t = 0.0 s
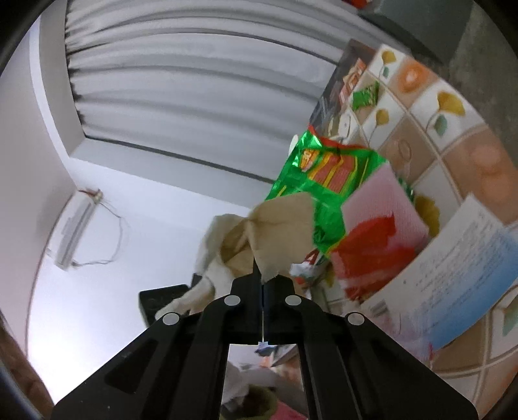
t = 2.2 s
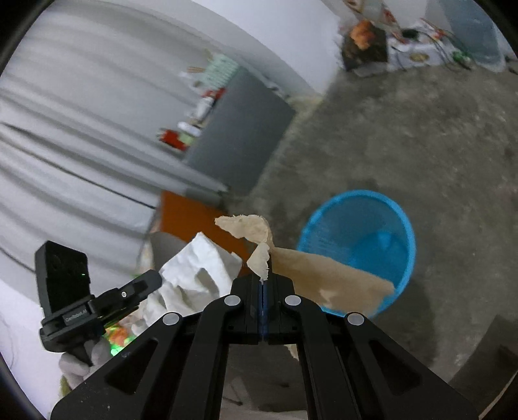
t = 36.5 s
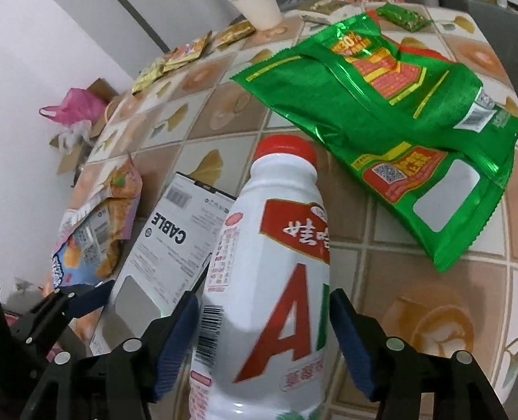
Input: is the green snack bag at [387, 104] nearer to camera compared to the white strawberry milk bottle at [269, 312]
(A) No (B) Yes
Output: (A)
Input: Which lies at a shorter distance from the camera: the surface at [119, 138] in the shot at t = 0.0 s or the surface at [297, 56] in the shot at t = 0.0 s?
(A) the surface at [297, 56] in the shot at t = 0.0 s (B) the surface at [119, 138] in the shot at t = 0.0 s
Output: (A)
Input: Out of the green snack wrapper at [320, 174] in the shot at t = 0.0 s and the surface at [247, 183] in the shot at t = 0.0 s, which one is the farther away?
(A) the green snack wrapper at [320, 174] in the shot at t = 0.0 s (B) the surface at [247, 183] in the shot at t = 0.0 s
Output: (B)
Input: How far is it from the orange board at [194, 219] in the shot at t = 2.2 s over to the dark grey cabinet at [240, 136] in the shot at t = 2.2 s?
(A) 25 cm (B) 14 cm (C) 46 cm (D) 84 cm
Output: (C)
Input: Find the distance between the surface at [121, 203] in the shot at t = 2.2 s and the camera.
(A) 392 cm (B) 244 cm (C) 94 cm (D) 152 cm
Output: (C)
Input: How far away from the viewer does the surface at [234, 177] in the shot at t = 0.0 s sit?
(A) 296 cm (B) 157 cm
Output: (B)
